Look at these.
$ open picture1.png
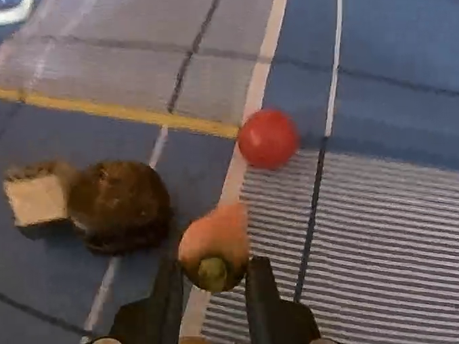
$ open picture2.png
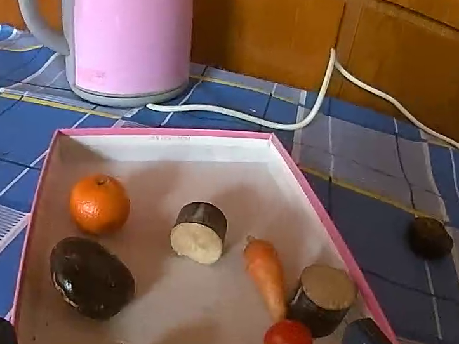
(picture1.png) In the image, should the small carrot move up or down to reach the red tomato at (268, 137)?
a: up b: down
a
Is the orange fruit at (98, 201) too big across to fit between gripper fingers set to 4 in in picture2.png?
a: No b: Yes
a
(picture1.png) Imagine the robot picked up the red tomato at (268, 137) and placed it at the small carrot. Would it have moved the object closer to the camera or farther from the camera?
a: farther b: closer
b
